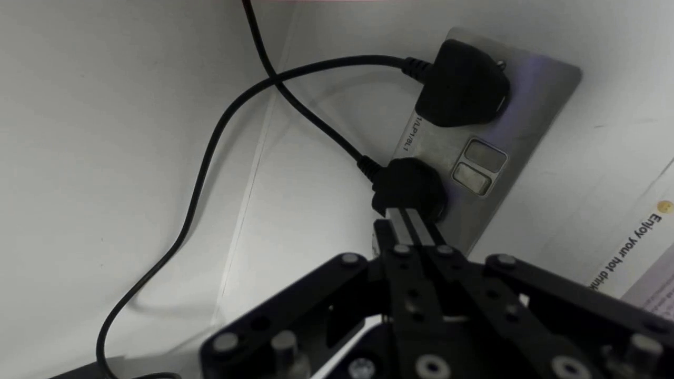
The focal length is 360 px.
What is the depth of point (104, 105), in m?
0.281
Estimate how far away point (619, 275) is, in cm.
18.9
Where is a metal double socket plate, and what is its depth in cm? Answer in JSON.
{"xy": [478, 154], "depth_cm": 23.5}
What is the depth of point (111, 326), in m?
0.411
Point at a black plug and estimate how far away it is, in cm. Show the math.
Position in the image: (466, 85)
Endpoints: (423, 76), (506, 100)
Span in pixels = √((506 - 423)² + (100 - 76)²) = 86 px
Physical span ≈ 5.2 cm
Distance = focal length · physical span / span in pixels = 360 · 5.2 / 86 = 21.8 cm
